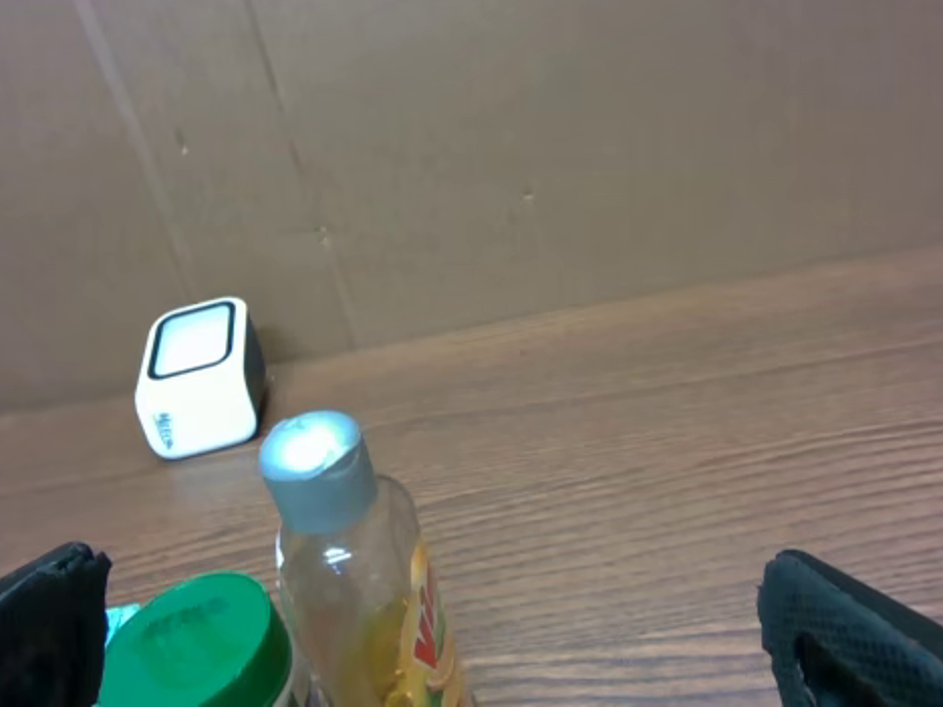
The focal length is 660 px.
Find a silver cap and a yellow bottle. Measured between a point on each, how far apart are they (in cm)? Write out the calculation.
Silver cap: pixel (315, 458), depth ≈ 18.4 cm
Yellow bottle: pixel (359, 579), depth ≈ 19.3 cm
Difference in the image plane ≈ 3.9 cm
Depth difference = 19.3 − 18.4 = 0.9 cm
Distance = √(difference in the image plane² + depth difference²) = √(3.9² + 0.9²) = 4.0 cm
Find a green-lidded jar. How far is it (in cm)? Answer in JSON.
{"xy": [198, 653], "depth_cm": 23.3}
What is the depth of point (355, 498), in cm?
18.9
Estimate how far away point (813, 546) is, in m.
0.316
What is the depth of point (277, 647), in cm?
23.7
